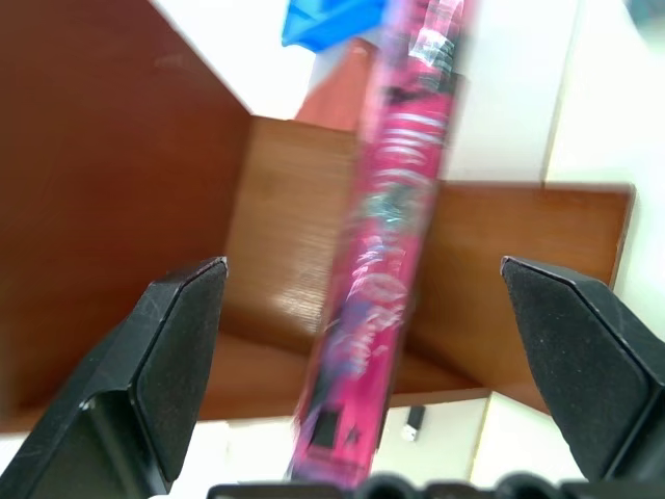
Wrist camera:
The camera's distance to pixel (645, 329) comes out to 3 inches.
Ranking pixel (302, 49) and pixel (193, 358) by depth, the farther comes out as pixel (302, 49).
Pixel (542, 339) is at a depth of 3 inches.
In camera coordinates, pixel (152, 34) has a depth of 7 inches.
